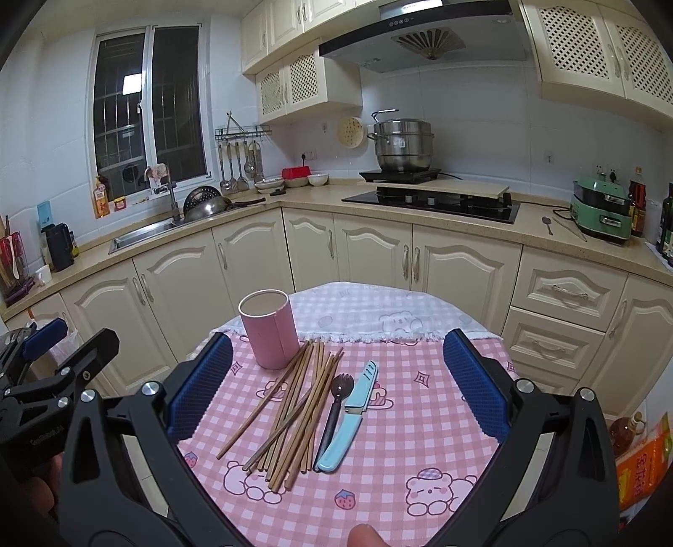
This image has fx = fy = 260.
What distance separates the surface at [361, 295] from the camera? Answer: around 0.576 m
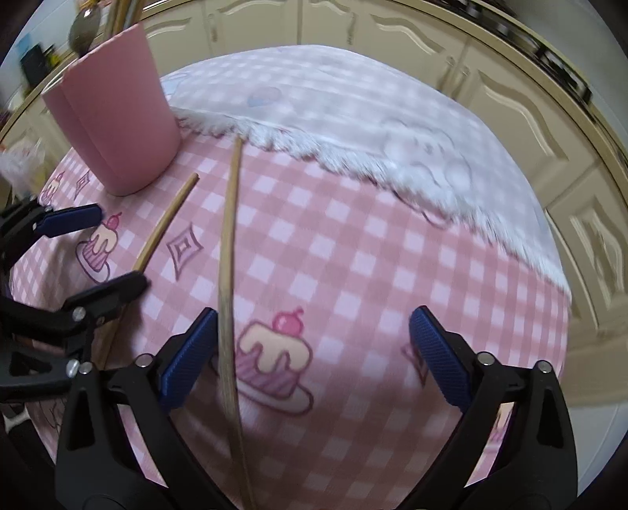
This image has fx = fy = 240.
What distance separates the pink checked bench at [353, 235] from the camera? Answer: around 0.134 m
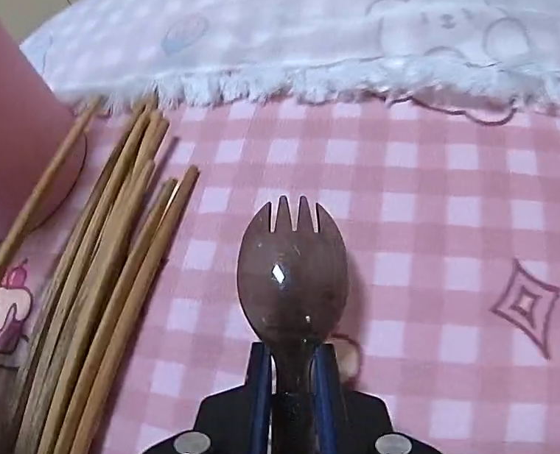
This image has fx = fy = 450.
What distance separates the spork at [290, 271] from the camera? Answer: around 0.124 m
